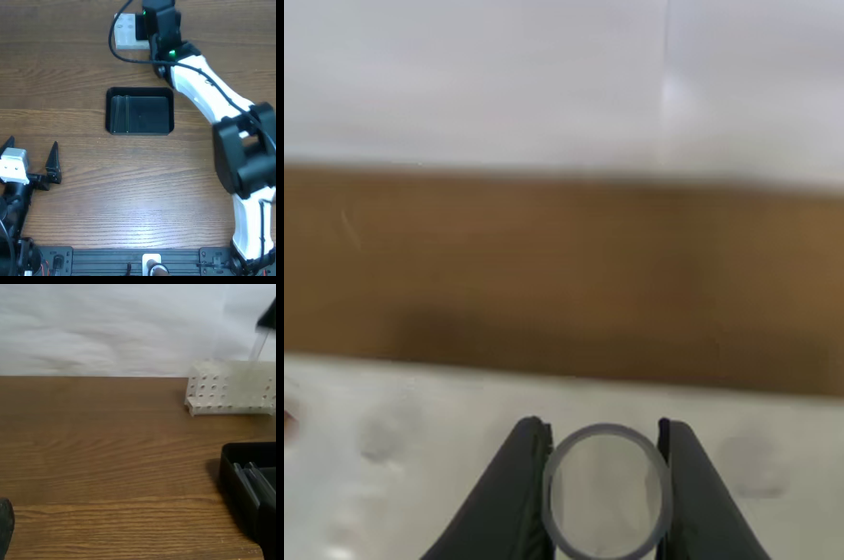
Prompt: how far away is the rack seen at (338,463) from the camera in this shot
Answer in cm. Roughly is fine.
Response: 25

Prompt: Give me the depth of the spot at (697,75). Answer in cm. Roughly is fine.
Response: 25

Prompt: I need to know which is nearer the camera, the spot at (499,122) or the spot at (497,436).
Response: spot at (497,436)

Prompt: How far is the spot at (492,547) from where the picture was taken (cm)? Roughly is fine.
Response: 7

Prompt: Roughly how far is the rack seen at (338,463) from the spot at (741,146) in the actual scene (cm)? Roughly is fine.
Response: 22

